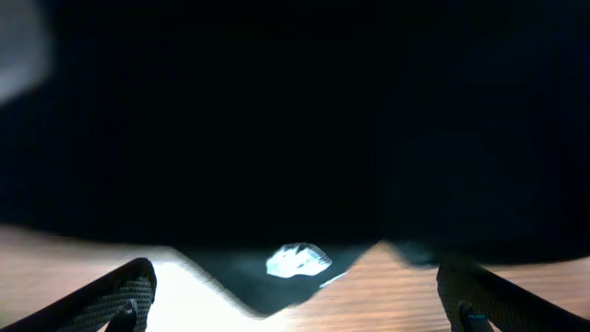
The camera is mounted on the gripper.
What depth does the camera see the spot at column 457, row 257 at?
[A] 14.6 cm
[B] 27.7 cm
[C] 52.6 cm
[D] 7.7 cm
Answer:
A
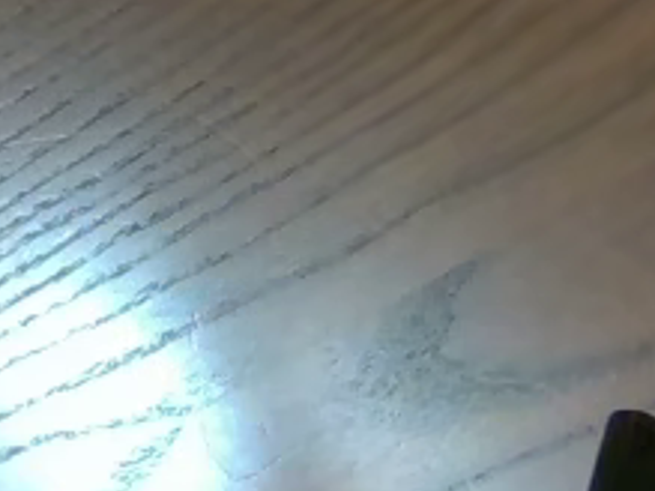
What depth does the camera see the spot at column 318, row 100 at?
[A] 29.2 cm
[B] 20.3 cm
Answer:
B
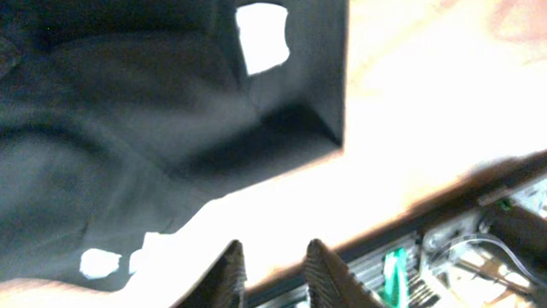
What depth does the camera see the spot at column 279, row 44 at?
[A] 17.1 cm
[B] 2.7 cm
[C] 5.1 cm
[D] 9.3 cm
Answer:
A
